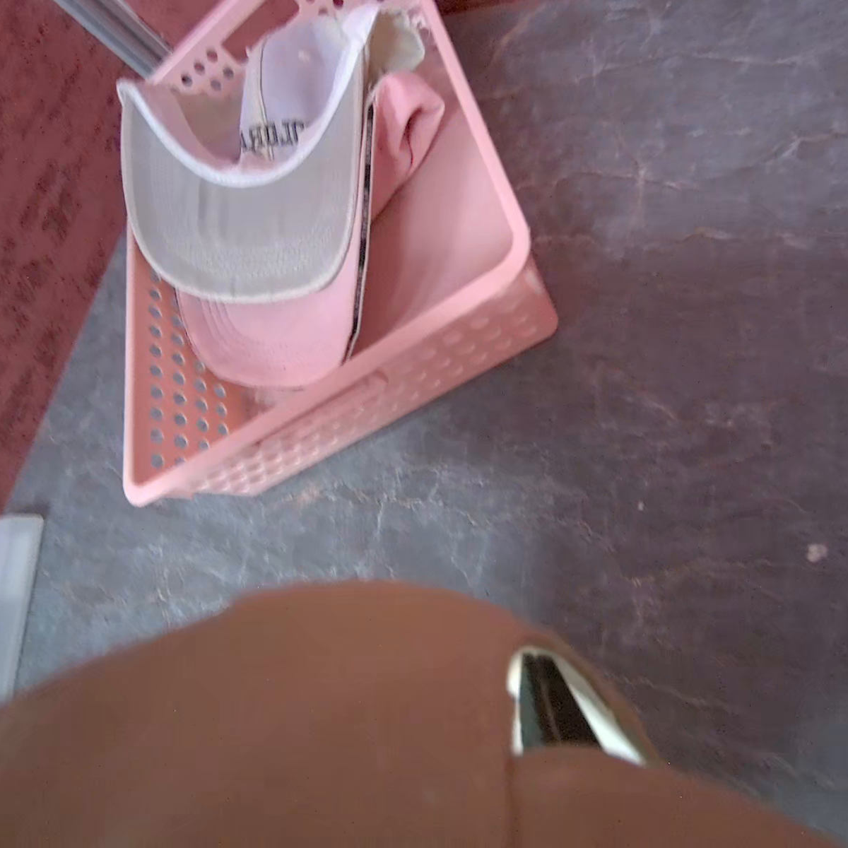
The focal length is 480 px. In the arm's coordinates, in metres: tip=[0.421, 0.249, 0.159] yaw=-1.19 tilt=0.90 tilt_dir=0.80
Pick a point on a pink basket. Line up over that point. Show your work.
Pink basket: at (455, 298)
Where the gripper would land: (606, 634)
Error right in the picture ~ -0.032 m
Error up in the picture ~ 0.124 m
Picture right, in the arm's axes = (cos(yaw), sin(yaw)) = (cos(-1.19), sin(-1.19)) = (0.372, -0.928)
Picture up, in the arm's axes = (-sin(yaw), cos(yaw)) = (0.928, 0.372)
Move = error right * picture right + error up * picture up = -0.032 * (0.372, -0.928) + 0.124 * (0.928, 0.372) = (0.103, 0.076) m
New position = tip + move = (0.421, 0.249) + (0.103, 0.076) = (0.524, 0.325) m
Length of the move = sqrt(0.103**2 + 0.076**2) = 0.128 m
Already lined up (within 0.02 m)? 0.128 >= 0.02, so no
